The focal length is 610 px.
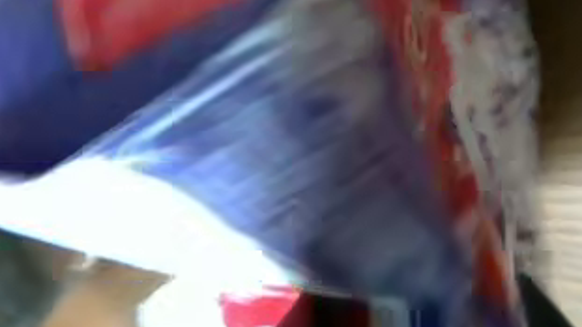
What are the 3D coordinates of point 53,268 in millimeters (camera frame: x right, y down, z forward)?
(-238, 105, 690)

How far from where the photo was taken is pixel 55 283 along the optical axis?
0.722 m

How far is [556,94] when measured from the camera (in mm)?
141

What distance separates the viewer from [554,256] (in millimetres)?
174

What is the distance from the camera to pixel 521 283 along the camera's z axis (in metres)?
0.083

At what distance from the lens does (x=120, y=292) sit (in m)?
0.557

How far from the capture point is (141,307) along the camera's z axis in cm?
53.7

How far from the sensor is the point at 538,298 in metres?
0.079

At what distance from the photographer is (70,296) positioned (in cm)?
71.2

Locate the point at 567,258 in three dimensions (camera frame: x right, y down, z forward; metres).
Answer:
(0.081, 0.029, 0.170)

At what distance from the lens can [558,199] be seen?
0.160m
